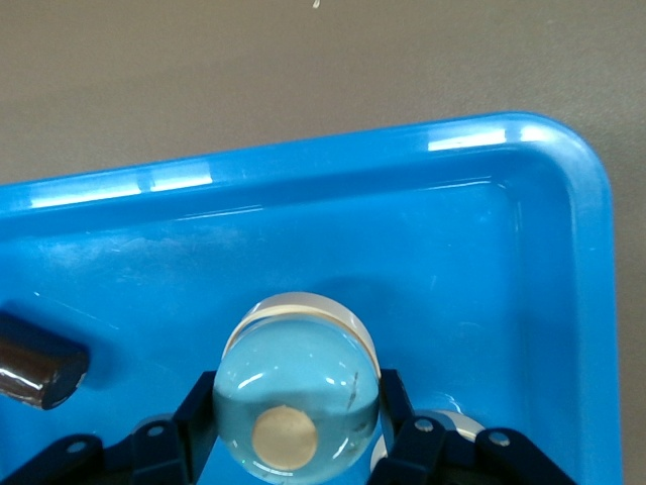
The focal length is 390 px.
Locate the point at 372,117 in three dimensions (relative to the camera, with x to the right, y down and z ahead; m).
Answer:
(0.021, -0.057, 0.175)

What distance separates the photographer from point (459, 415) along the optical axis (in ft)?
0.60

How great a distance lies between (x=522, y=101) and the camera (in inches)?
6.55

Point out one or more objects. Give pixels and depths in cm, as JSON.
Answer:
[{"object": "pale blue bell", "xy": [296, 380], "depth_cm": 12.1}]

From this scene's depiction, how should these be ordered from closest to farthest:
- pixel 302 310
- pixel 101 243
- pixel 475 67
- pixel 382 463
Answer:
pixel 382 463
pixel 302 310
pixel 475 67
pixel 101 243

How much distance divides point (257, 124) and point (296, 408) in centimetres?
12.5

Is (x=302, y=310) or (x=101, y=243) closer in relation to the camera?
(x=302, y=310)

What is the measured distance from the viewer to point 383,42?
6.69 inches

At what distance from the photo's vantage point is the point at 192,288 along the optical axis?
19.3cm

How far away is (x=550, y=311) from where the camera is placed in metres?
0.16

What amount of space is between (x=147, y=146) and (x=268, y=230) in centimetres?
7.3

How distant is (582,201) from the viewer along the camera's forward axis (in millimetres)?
139

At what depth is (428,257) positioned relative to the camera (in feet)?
0.58

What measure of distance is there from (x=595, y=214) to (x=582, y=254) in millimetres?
15

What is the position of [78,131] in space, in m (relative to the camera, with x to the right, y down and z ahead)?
(-0.123, -0.056, 0.193)

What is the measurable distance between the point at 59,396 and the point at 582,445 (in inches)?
9.19

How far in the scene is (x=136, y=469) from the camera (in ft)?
0.30

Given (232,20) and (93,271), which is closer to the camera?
(232,20)
